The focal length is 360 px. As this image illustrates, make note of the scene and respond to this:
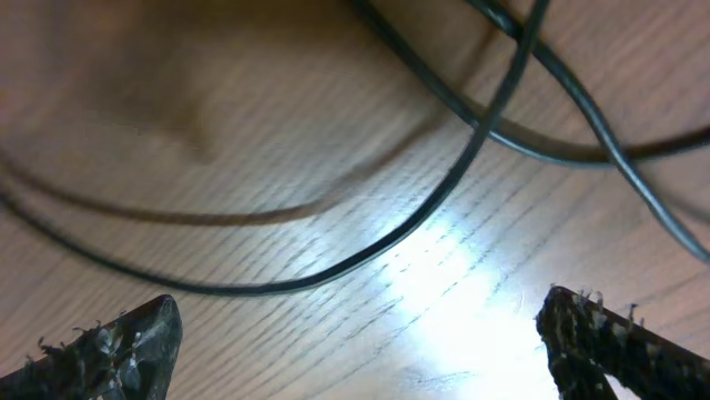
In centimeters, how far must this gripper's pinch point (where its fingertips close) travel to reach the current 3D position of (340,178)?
6.0

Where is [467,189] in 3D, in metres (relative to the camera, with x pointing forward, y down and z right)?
(0.143, -0.004, 0.046)

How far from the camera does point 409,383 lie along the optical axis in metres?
0.19

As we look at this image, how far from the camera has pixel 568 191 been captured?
5.77 inches

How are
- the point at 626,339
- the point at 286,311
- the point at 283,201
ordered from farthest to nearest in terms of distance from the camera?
the point at 286,311 → the point at 283,201 → the point at 626,339

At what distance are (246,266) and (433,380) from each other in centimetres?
11.6

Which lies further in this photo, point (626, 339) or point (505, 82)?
point (505, 82)

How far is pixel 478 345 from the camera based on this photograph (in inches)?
7.04

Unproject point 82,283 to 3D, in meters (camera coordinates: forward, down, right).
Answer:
(0.149, 0.036, -0.113)

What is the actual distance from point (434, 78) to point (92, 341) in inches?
4.57

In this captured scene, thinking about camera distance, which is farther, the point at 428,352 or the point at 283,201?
the point at 428,352

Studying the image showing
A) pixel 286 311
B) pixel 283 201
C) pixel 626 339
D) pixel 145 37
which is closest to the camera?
pixel 626 339

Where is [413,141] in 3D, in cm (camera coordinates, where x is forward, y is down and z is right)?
(13.3, -2.1, 2.3)

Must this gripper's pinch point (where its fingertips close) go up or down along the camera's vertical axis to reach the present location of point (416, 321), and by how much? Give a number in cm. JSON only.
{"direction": "down", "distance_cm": 2.3}

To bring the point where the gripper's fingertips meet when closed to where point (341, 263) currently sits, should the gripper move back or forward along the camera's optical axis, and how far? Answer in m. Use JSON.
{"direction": "forward", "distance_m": 0.058}

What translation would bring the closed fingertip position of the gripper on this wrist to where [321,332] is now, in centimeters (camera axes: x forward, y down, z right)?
(7.4, 2.8, -1.4)

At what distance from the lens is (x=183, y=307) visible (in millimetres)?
157

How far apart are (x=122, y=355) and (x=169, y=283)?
0.282 feet

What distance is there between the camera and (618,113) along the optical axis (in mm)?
133

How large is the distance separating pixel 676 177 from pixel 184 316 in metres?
0.22

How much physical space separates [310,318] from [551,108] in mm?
132

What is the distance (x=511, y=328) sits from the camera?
0.576 ft

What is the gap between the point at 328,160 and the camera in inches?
5.27

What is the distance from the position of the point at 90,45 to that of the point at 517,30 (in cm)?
13.8

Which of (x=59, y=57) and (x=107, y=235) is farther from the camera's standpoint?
(x=107, y=235)

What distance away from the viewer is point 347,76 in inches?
4.81

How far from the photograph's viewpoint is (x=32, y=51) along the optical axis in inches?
4.44
